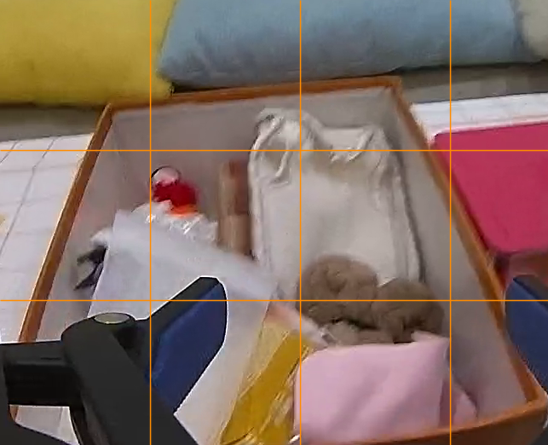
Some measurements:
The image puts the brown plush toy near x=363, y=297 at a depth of 35 cm.
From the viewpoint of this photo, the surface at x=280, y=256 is 37 cm away.
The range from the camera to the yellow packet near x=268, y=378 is 30 cm.
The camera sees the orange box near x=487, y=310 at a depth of 28 cm.
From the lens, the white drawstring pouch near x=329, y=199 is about 42 cm away.
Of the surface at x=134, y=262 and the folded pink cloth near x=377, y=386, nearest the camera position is the folded pink cloth near x=377, y=386.
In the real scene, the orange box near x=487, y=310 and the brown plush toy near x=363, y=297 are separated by 9 cm, point to point.
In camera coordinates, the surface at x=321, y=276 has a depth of 36 cm.
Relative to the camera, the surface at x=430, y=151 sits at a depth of 36 cm.
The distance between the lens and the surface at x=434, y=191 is 37 cm.
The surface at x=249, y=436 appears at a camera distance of 29 cm.
